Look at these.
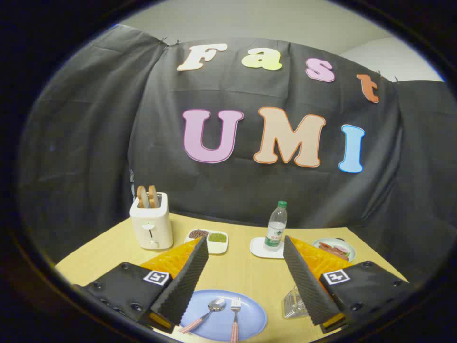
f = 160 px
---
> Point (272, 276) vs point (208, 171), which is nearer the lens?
point (272, 276)
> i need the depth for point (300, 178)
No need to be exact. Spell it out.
six hundred ninety-two millimetres
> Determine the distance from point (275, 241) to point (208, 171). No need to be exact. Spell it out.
four hundred seventy-five millimetres
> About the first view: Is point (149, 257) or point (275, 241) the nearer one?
point (149, 257)
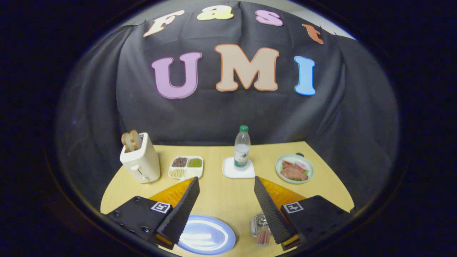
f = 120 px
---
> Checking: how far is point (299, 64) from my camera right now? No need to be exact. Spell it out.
four hundred seventy-three millimetres
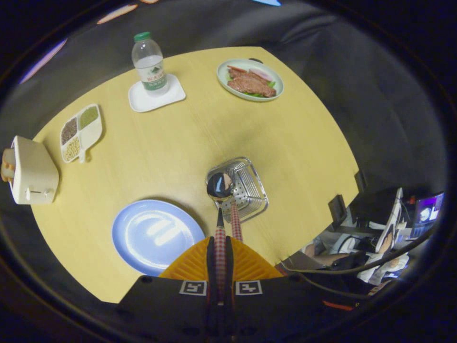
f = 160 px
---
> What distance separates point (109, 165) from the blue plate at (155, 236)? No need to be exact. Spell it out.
two hundred ten millimetres
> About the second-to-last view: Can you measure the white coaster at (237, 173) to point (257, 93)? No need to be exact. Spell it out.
four hundred sixty-two millimetres
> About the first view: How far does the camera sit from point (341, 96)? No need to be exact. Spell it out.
five hundred seventy-nine millimetres
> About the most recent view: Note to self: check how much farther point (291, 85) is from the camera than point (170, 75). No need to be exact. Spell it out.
ninety-seven millimetres
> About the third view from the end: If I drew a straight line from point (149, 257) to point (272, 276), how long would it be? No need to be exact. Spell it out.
three hundred eighty-eight millimetres
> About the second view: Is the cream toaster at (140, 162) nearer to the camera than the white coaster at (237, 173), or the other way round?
the cream toaster
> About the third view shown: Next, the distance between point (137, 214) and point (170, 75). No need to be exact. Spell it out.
four hundred twenty-two millimetres
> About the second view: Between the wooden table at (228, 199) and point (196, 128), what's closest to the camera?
the wooden table at (228, 199)
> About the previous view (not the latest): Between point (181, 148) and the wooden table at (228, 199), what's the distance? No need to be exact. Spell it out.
four hundred twenty-five millimetres
